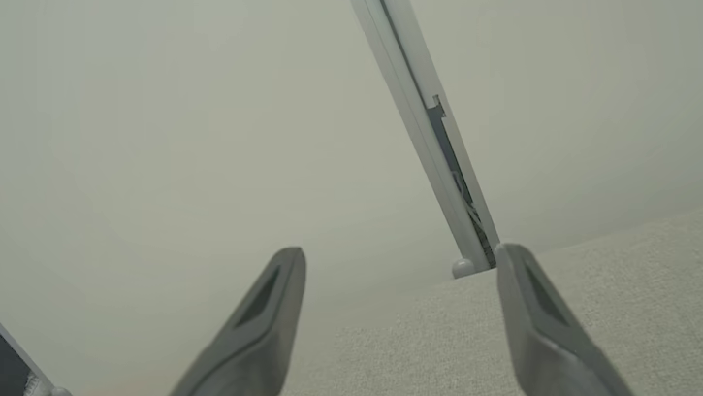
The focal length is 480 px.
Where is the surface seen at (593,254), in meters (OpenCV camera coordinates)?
(0.215, 0.050, 0.406)

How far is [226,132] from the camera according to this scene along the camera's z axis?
0.785 m

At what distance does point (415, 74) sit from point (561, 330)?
2.136 feet

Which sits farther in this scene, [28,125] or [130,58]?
[28,125]

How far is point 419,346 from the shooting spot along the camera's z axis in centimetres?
38.8

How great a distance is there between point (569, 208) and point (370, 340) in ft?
1.439

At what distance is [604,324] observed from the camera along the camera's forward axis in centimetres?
31.3

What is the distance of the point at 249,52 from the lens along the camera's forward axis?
72.9cm

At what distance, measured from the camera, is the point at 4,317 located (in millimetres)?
1051

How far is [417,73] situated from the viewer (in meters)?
0.696

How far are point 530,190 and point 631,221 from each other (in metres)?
0.160

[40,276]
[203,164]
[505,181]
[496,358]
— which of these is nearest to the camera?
[496,358]

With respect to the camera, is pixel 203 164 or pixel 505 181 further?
pixel 203 164

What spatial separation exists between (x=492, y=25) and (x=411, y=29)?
0.362ft

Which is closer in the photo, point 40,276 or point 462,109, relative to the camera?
point 462,109

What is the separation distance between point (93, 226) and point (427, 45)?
675 millimetres

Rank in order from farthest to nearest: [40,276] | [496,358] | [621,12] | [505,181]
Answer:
[40,276]
[505,181]
[621,12]
[496,358]

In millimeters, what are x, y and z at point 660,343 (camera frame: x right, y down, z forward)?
(192, 90, 276)

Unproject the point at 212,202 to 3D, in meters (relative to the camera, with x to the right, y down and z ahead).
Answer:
(-0.235, 0.009, 0.838)

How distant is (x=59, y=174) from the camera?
0.879 m

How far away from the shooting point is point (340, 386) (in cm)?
38.4

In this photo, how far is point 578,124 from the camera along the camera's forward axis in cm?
66.3

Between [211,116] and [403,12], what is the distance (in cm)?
33.8
